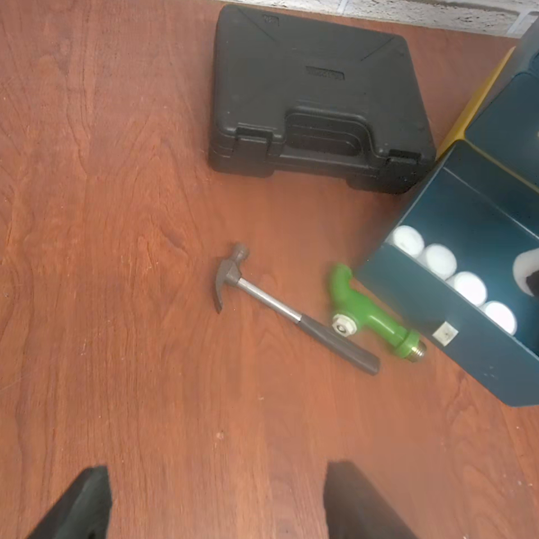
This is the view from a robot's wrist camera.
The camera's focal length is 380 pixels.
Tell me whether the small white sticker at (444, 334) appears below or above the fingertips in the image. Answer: above
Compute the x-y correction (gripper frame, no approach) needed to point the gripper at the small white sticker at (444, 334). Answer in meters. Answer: right: 0.200, down: 0.120
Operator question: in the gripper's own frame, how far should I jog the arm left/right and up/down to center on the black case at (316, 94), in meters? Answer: right: 0.099, up: 0.057
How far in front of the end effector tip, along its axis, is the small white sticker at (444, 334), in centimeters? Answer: 21.2
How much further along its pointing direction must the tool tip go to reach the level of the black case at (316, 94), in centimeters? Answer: 35.8
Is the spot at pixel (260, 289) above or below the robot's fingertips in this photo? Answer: above
